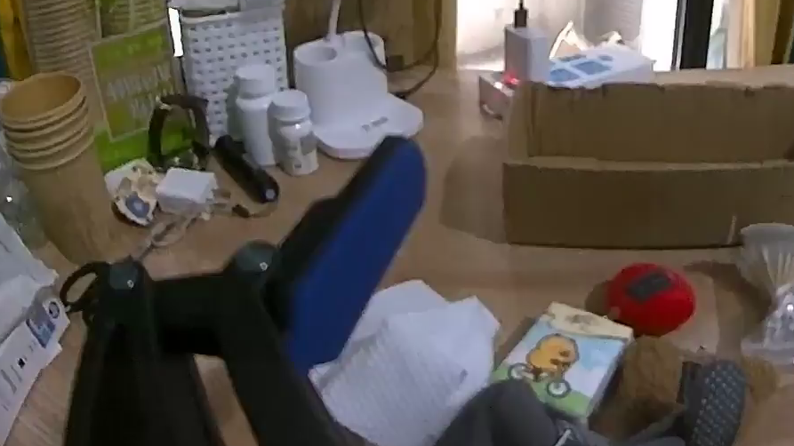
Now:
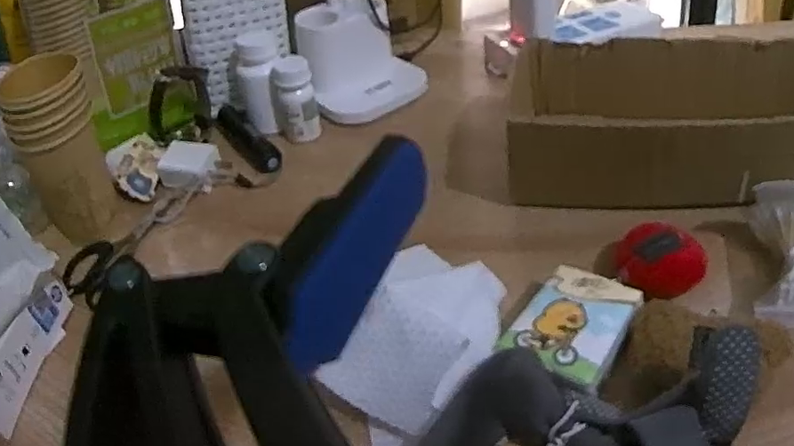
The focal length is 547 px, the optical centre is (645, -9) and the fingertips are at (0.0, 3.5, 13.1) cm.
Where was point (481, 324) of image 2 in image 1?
[477, 357]
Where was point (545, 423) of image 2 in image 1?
out of view
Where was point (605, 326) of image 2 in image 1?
[597, 361]
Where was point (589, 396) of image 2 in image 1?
[580, 427]
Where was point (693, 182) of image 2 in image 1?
[683, 224]
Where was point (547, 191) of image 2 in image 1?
[541, 230]
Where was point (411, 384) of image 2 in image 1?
[410, 412]
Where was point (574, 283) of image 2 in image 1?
[567, 320]
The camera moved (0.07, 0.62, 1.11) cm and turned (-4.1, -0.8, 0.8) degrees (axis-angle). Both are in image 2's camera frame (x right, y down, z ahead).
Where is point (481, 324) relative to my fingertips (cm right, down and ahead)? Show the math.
In image 1: (477, 357)
Lens distortion: too large to triangulate
Estimated depth: about 20.5 cm
Right of the camera: about -7.4 cm
Down from the camera: about 15.1 cm
Offset = (right, down, depth) - fingertips = (-7.4, 15.1, 20.5) - (0.0, 3.5, 13.1) = (-7.4, 11.6, 7.4) cm
Between the fingers? no
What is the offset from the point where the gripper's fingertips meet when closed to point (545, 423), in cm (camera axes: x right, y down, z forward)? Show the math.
In image 1: out of view, so can't triangulate
Estimated depth: about 15.8 cm
Right of the camera: about -3.8 cm
Down from the camera: about 16.6 cm
Offset = (right, down, depth) - fingertips = (-3.8, 16.6, 15.8) - (0.0, 3.5, 13.1) = (-3.8, 13.1, 2.7) cm
Between the fingers? no
